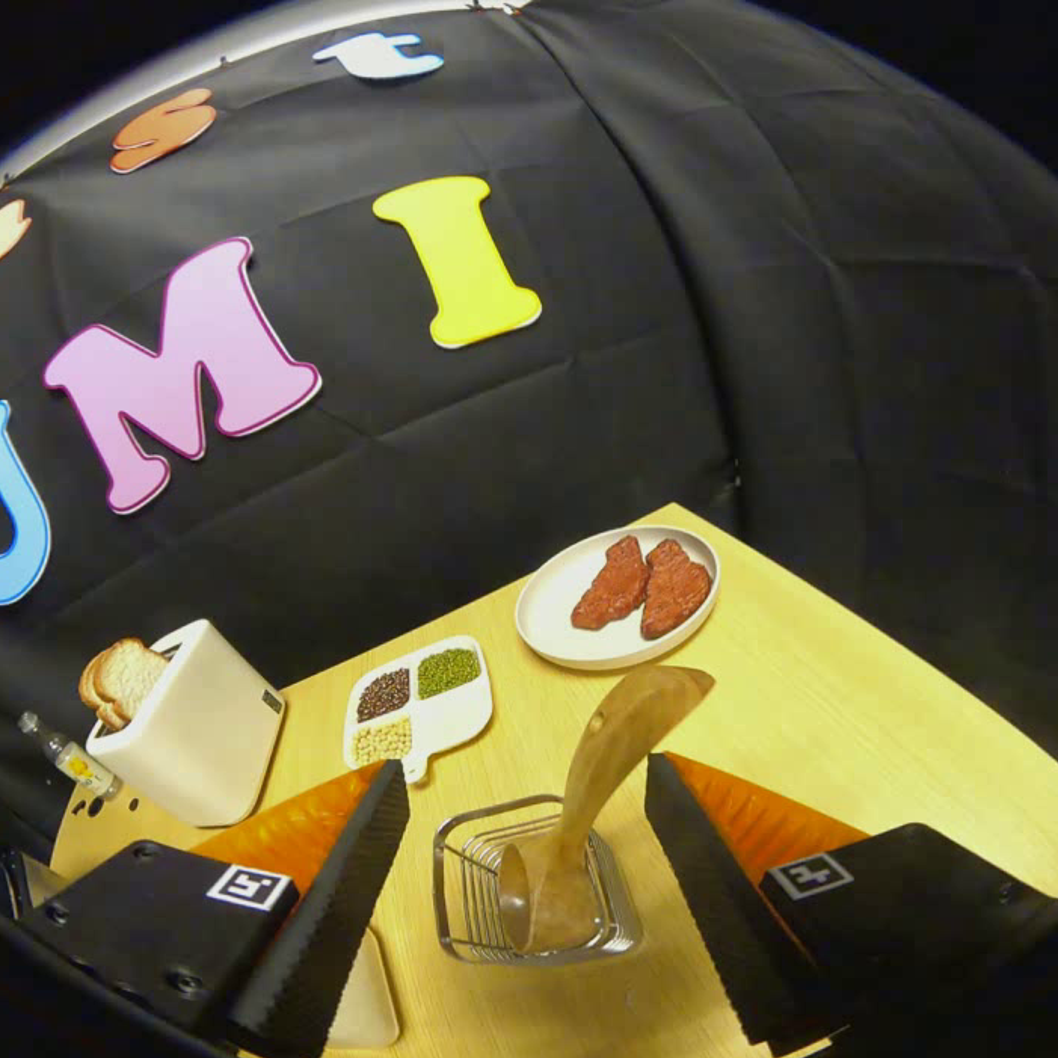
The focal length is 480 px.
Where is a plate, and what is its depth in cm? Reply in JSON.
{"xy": [593, 651], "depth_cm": 40.8}
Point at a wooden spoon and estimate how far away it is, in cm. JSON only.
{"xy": [547, 900], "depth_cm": 14.9}
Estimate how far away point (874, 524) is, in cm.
65.0
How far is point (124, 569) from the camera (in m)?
0.509
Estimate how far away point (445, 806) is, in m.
0.320
